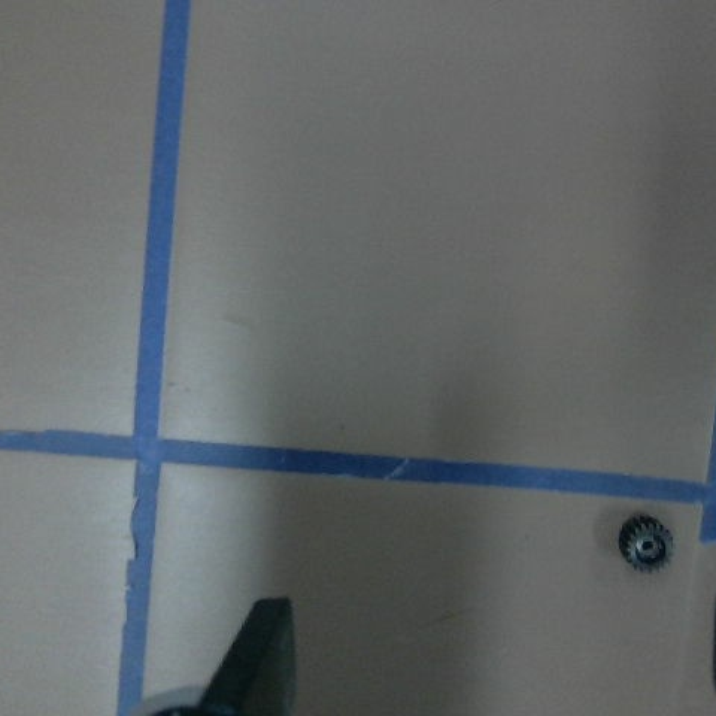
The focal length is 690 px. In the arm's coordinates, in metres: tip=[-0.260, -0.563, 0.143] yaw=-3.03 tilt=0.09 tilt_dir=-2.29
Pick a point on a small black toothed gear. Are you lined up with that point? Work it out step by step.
Small black toothed gear: pixel (645, 543)
Spot straight below the gripper: (455, 479)
Offset right in the picture ≈ 0.082 m
Offset up in the picture ≈ -0.031 m
Picture right, in the arm's axes = (cos(yaw), sin(yaw)) = (cos(-3.03), sin(-3.03)) = (-0.994, -0.111)
Picture up, in the arm's axes = (-sin(yaw), cos(yaw)) = (0.111, -0.994)
Move = offset right · picture right + offset up · picture up = 0.082 · (-0.994, -0.111) + (-0.031) · (0.111, -0.994) = (-0.085, 0.022) m
Target = tip + move = (-0.260, -0.563) + (-0.085, 0.022) = (-0.345, -0.541) m
Distance to move = √((-0.085)² + 0.022²) = 0.088 m
Lined up (within 0.02 m)? 0.088 ≥ 0.02, so no
